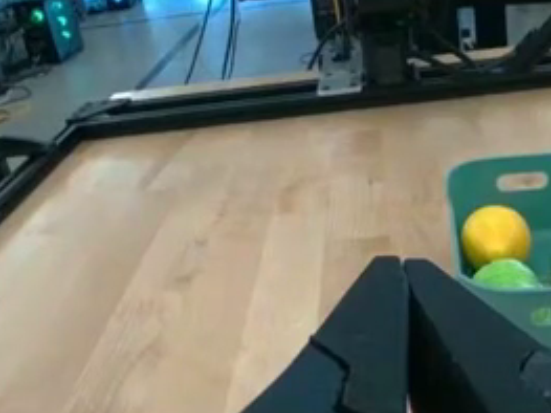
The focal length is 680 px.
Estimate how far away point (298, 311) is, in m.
0.429
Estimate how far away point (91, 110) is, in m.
0.821
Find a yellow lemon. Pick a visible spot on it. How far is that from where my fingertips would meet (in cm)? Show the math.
Where the fingertips would meet: pixel (409, 294), depth: about 11.0 cm
Yellow lemon: pixel (497, 240), depth: about 39.9 cm
Ahead = object depth - fingertip depth = 39.9 - 11.0 = 28.9 cm
Right of the fingertips: about 7.9 cm
Down from the fingertips: about 1.8 cm
Total distance = sqrt(ahead^2 + right^2 + down^2) = sqrt(28.9^2 + 7.9^2 + 1.8^2) = 30.0 cm
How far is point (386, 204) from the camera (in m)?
0.543
